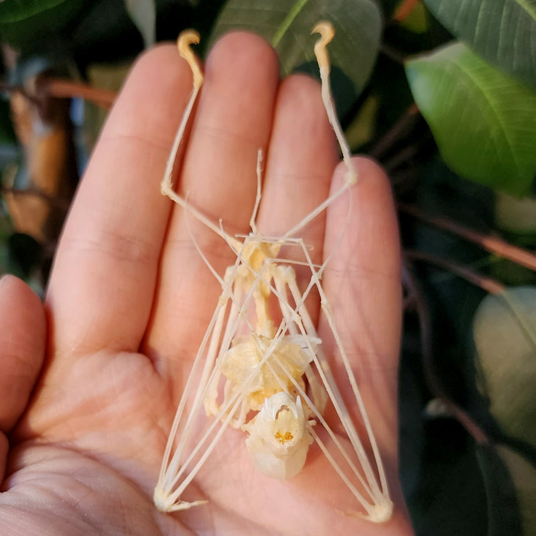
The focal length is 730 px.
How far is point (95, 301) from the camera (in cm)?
17.1
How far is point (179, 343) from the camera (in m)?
0.18
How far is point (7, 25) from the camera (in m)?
0.18
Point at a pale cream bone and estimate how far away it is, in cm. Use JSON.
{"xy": [268, 354], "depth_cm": 15.7}
